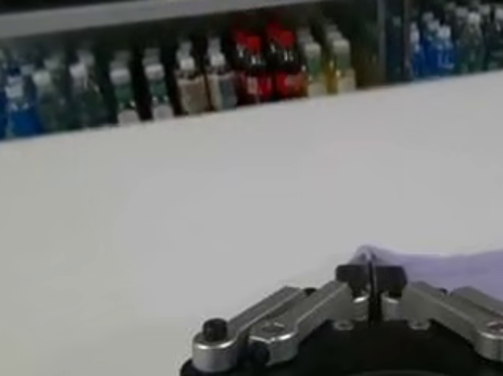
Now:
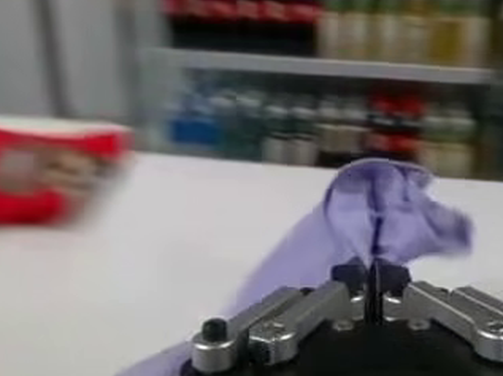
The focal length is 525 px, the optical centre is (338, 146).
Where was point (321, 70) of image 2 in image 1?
[160, 13]
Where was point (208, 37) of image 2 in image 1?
out of view
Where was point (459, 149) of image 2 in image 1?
[345, 77]
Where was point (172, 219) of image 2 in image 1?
out of view
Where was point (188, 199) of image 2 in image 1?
out of view
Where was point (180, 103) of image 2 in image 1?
out of view
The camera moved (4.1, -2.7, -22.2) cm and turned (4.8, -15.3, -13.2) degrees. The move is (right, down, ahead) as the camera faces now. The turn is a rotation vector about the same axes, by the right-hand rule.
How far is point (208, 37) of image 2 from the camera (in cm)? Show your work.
In image 1: out of view, so can't triangulate
Estimated depth ≈ 141.2 cm
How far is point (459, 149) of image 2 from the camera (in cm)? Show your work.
In image 1: (345, 77)
Lens distortion: small
Without the rotation = (345, 77) rotated by (-4.8, 15.3, 13.2) degrees = (499, 139)
Disparity in x = 499 - 459 = 40 px
Pixels from centre = 499 - 338 = 161 px
Depth = (focal length · move right - pixels from centre · move ahead) / disparity = (525 · 4.1 - 161 · (-22.2)) / 40 = (2152.5 - (-3574.2)) / 40 = 5726.7 / 40 = 143.2 cm
